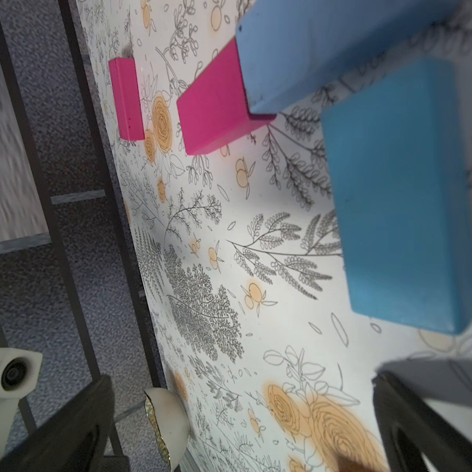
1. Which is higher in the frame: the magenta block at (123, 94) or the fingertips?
The magenta block at (123, 94)
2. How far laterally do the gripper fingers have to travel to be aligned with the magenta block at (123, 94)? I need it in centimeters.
Left 10.5 centimeters
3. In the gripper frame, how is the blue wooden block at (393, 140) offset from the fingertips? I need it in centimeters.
Right 3.7 centimeters, up 7.9 centimeters, forward 0.7 centimeters
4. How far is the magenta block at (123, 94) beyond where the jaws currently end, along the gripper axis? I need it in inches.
7.7 inches
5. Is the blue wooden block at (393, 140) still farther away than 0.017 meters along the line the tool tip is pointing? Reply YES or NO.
NO
